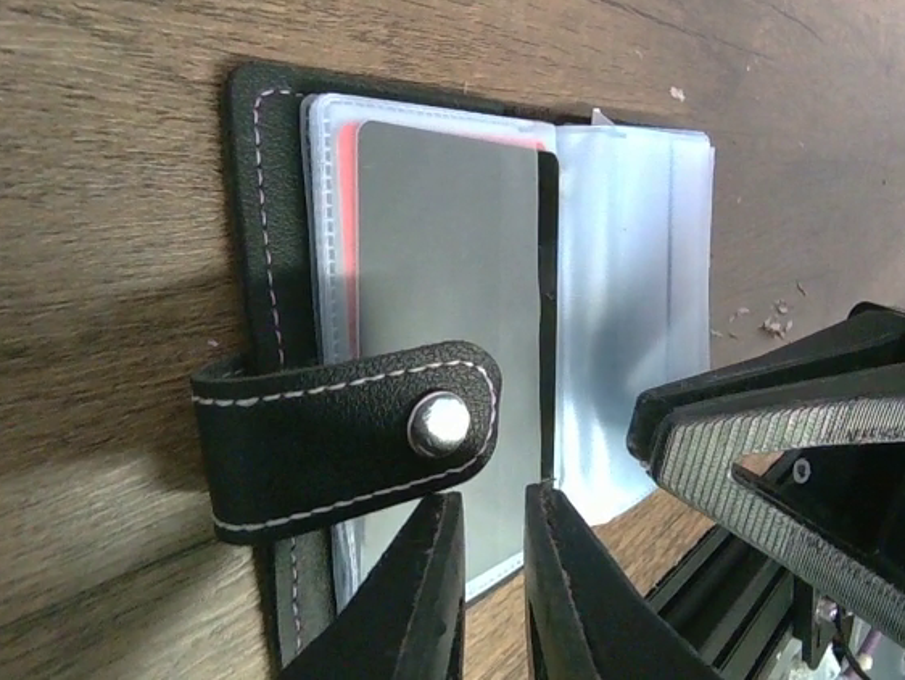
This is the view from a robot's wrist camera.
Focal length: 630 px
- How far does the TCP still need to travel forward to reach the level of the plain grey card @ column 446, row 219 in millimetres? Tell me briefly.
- 37 millimeters ahead.
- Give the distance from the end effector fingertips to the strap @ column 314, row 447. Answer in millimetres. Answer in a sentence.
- The fingertips are 31 millimeters from the strap @ column 314, row 447.
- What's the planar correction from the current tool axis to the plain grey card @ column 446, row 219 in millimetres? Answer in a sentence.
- It needs 9 millimeters to the left and 37 millimeters up.
